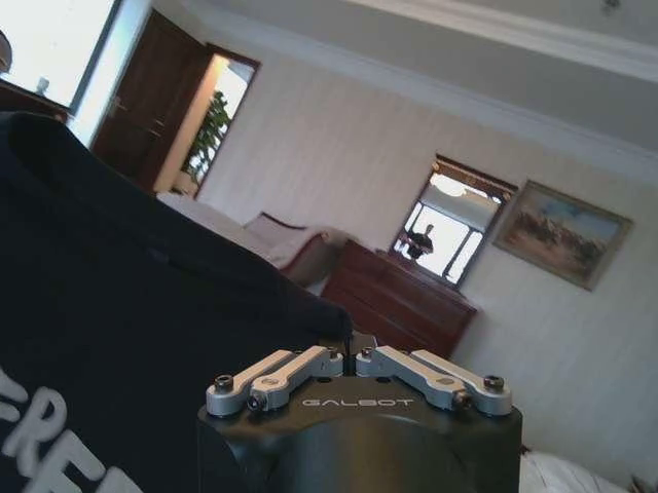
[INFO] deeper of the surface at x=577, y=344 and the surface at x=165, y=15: the surface at x=165, y=15
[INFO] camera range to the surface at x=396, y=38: 10.6ft
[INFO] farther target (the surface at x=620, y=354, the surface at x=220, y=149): the surface at x=220, y=149
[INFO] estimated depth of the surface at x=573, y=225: 10.2ft
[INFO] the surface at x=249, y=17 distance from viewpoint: 14.8ft
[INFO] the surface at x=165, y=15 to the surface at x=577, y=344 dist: 16.5ft
